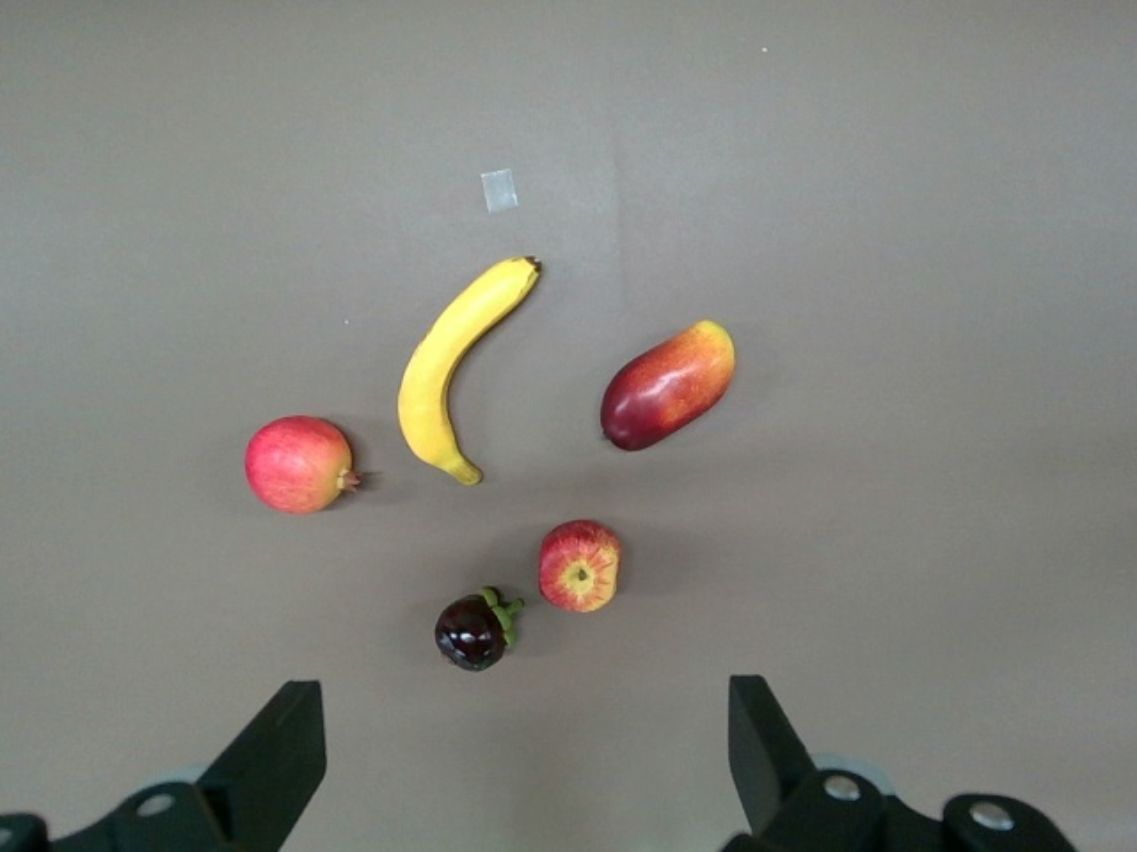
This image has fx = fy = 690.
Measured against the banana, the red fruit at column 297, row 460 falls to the left in the image.
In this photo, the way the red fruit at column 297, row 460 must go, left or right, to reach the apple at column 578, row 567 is right.
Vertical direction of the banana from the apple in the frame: up
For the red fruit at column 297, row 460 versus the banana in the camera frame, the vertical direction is down.
